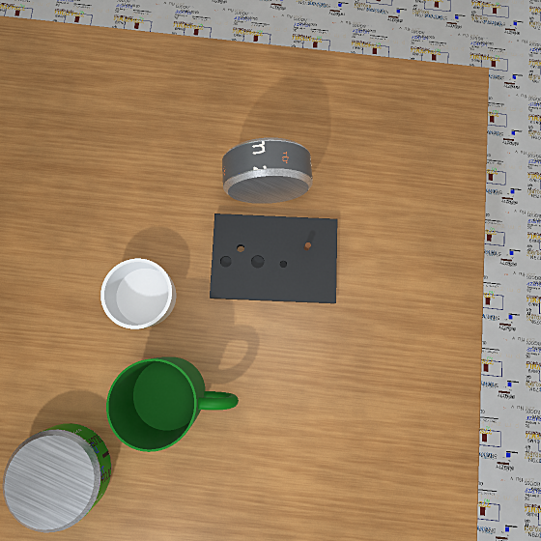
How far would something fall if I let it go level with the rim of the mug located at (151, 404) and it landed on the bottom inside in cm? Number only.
6
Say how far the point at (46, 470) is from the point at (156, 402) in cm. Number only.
10
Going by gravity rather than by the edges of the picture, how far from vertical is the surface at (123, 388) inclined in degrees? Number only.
1
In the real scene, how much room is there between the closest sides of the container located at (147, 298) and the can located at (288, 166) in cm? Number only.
9
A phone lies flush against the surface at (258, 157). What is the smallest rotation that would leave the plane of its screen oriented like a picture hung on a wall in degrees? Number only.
79
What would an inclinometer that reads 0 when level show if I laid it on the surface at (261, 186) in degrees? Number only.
90
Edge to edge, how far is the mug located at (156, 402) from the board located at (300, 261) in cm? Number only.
6
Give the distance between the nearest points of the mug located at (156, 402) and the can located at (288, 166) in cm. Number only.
16
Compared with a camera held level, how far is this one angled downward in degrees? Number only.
81
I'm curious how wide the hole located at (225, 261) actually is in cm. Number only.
1
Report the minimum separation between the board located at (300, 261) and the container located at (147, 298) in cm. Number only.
3
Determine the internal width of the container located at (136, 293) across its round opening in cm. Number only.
6
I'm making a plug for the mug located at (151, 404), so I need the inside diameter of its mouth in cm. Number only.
7
